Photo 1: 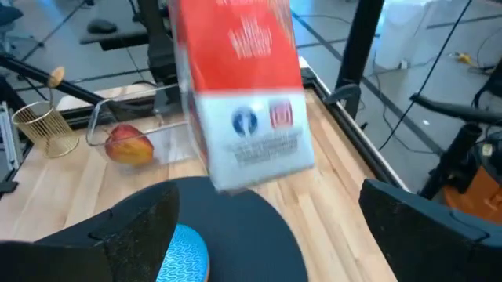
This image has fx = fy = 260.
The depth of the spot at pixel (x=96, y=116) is 512 millimeters.
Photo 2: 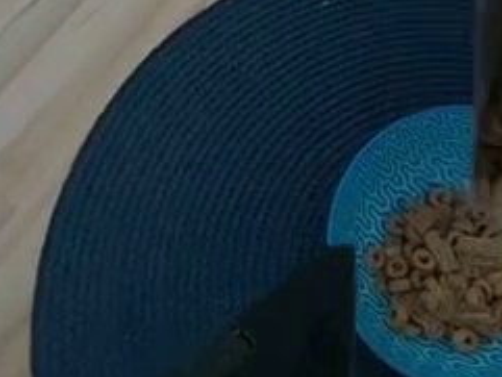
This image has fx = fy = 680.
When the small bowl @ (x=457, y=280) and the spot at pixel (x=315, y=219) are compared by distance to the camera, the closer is the small bowl @ (x=457, y=280).
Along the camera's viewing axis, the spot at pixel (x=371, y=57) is 357 millimeters out.
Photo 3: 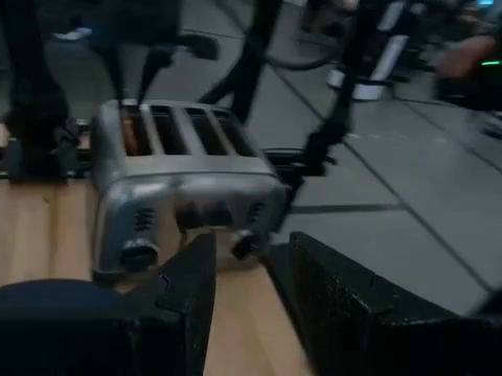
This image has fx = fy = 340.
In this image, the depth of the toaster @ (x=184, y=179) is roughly 422 millimeters.
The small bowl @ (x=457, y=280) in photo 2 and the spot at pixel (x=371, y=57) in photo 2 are 144 millimeters apart.
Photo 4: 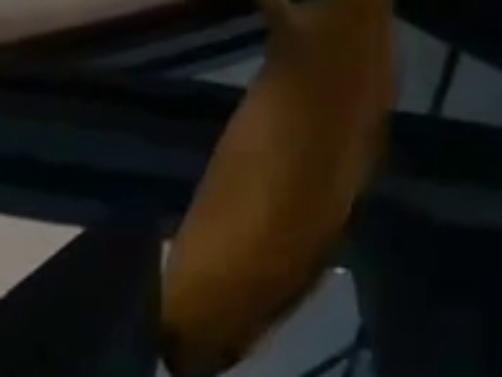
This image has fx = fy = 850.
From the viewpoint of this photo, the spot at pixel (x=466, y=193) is 141 millimeters away.
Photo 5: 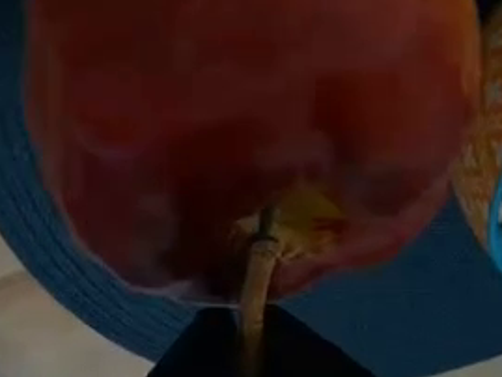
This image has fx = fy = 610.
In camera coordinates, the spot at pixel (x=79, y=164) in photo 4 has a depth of 136 millimeters.
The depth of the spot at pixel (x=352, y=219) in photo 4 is 108 millimeters.
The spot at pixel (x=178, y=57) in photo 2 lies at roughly 368 millimeters from the camera.
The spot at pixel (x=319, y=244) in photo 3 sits 96 millimeters from the camera.
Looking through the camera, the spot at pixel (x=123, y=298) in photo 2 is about 325 millimeters away.
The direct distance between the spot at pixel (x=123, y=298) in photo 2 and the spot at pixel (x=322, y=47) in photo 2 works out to 161 millimeters.
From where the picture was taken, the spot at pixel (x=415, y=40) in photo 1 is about 2381 millimeters away.
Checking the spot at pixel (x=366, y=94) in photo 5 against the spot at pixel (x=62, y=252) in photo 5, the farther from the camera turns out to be the spot at pixel (x=62, y=252) in photo 5.
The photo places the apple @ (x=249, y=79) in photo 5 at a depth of 77 millimeters.
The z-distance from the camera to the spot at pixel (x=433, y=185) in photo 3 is 2964 millimeters.
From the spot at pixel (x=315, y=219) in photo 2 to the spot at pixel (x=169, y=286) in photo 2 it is 73 millimeters.
